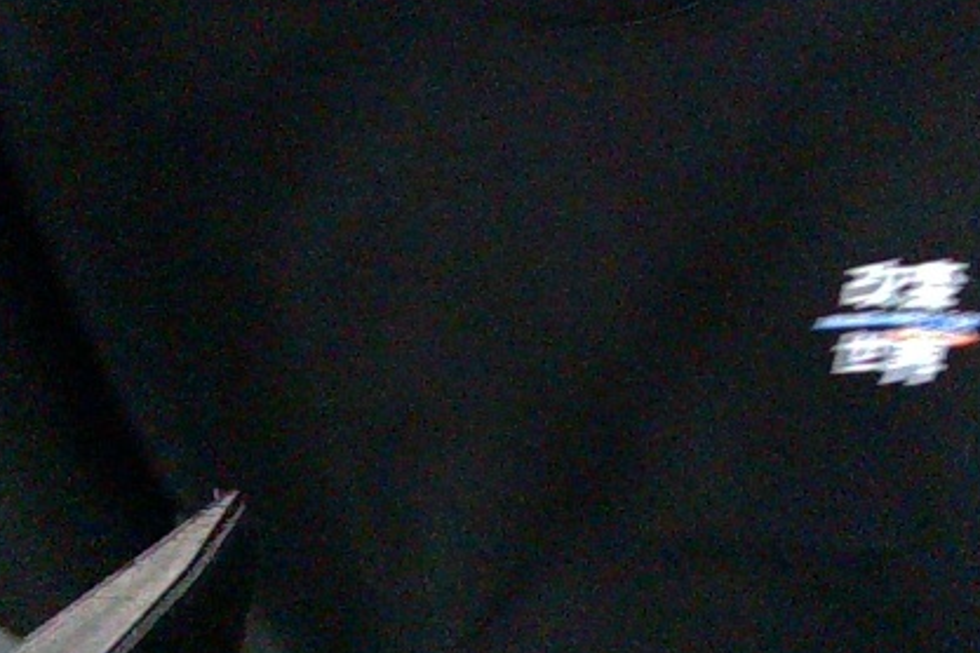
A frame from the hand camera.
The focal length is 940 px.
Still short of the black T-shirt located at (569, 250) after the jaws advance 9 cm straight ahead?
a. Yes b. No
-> a.
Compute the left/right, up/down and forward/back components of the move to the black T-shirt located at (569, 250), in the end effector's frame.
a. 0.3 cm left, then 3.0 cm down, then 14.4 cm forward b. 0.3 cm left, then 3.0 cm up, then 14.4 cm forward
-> a.
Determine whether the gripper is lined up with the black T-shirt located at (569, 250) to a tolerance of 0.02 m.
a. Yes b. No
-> b.
